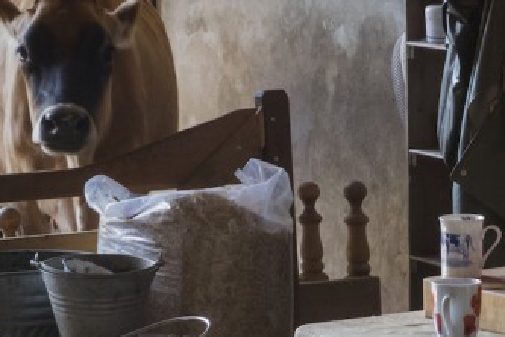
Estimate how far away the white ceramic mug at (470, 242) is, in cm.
378.7
